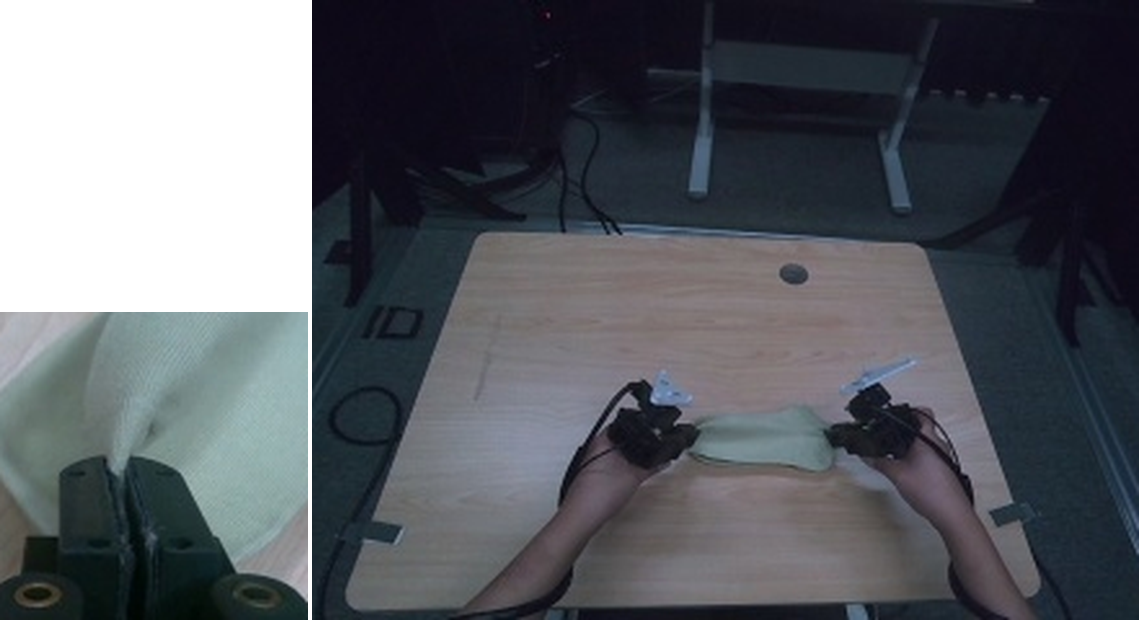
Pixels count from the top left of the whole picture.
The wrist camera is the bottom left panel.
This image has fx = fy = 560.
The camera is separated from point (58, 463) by 13.5 cm.
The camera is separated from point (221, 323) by 14.0 cm.
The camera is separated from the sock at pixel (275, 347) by 16.1 cm.
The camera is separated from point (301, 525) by 15.4 cm.
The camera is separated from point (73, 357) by 15.8 cm.
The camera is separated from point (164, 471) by 10.8 cm.
